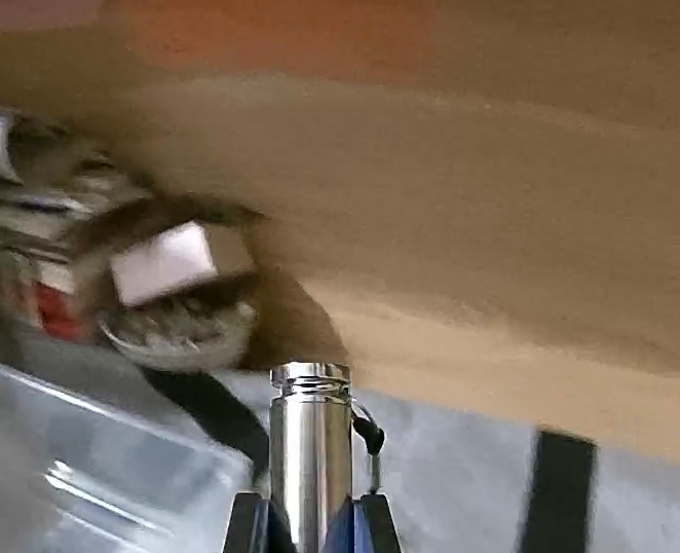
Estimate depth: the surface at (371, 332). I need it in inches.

18.1 in, roughly.

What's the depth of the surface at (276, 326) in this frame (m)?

I'd say 0.479 m.

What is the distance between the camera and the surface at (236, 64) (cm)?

Approximately 41.2 cm.

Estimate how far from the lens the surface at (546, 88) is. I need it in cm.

Its depth is about 36.0 cm.

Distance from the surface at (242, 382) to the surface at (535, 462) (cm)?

Best guess: 19.3 cm.

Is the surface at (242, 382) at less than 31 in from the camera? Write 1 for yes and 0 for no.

1

